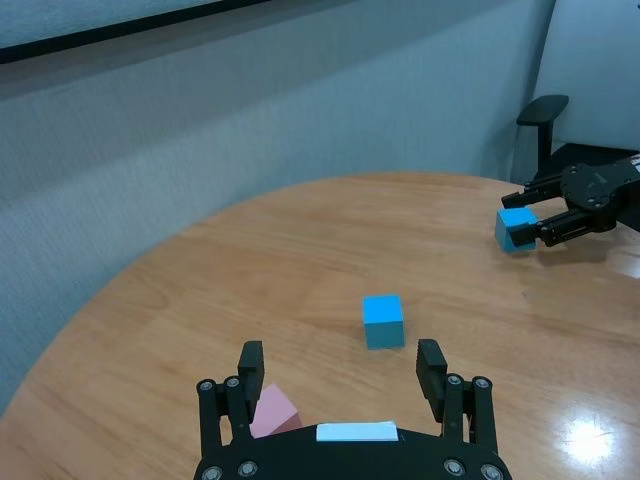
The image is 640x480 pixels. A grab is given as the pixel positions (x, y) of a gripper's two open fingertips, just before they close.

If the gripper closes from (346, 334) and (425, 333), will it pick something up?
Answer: Yes

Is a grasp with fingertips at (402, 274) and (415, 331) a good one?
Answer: No

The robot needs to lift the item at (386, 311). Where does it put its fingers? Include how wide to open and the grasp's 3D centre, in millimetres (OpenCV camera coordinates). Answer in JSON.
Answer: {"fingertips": [[352, 331], [416, 325]], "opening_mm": 52, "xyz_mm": [56, 69, 322]}

